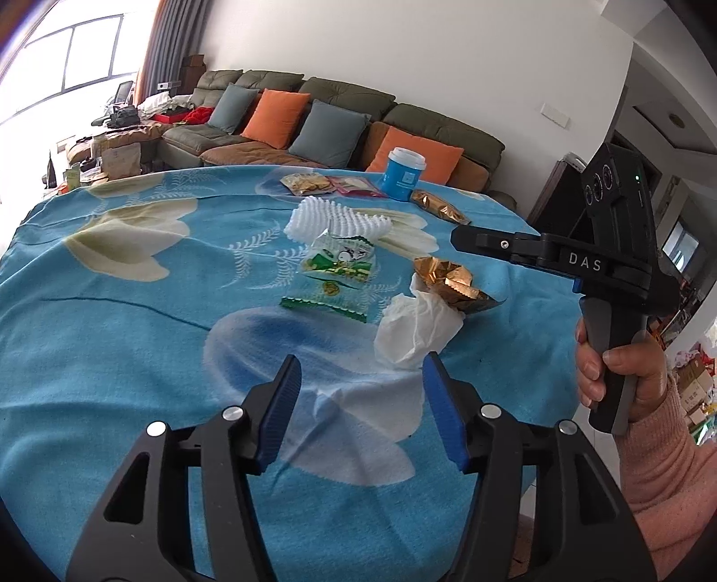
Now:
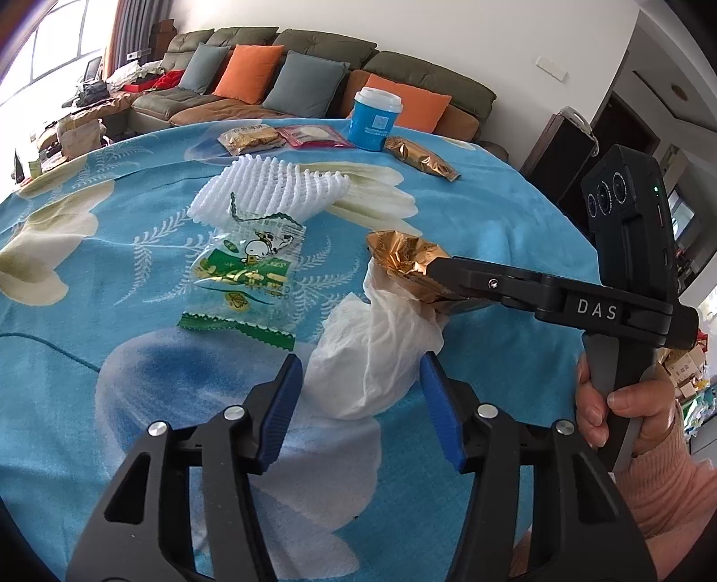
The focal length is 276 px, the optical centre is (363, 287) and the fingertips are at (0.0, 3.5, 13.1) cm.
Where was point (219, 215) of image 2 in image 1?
[310, 234]
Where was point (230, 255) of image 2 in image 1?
[327, 259]
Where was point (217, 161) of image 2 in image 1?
[284, 198]
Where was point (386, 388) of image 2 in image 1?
[427, 343]
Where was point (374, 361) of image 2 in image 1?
[420, 325]
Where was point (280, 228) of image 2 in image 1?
[358, 246]
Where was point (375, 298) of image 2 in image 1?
[418, 293]
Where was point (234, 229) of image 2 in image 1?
[329, 243]
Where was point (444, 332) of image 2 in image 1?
[464, 320]
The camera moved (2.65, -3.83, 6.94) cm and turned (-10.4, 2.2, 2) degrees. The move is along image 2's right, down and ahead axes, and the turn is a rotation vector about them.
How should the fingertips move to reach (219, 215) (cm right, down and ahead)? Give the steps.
In image 1: (310, 234)
Lens distortion: too large to triangulate
Depth ≈ 13.2 cm
Right of the camera ≈ -7.8 cm
Down from the camera ≈ -3.9 cm
Offset = (right, down, depth) − fingertips = (-7.8, -3.9, 13.2) − (0.0, 3.5, 13.1) = (-7.8, -7.4, 0.1) cm
Between the fingers? no
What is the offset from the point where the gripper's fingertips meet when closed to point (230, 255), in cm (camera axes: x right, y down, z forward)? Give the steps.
In image 1: (327, 259)
Lens distortion: too large to triangulate
Depth ≈ 11.3 cm
Right of the camera ≈ -5.9 cm
Down from the camera ≈ -1.4 cm
Offset = (right, down, depth) − fingertips = (-5.9, -1.4, 11.3) − (0.0, 3.5, 13.1) = (-5.9, -4.9, -1.8) cm
Between the fingers? no
